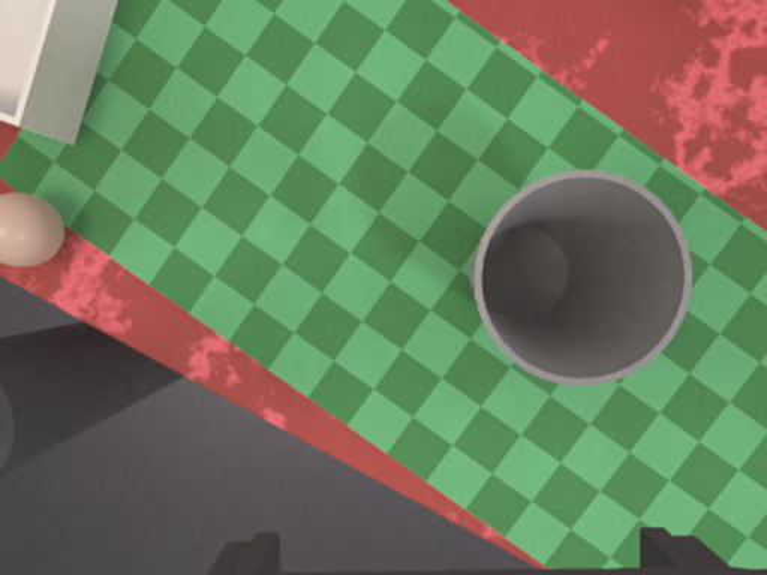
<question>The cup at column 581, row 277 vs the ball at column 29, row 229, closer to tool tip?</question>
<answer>The cup</answer>
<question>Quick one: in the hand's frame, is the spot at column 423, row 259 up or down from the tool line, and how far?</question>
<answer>7.8cm up</answer>
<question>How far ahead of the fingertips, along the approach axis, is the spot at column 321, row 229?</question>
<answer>20.3cm</answer>
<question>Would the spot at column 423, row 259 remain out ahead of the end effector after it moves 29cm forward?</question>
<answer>No</answer>
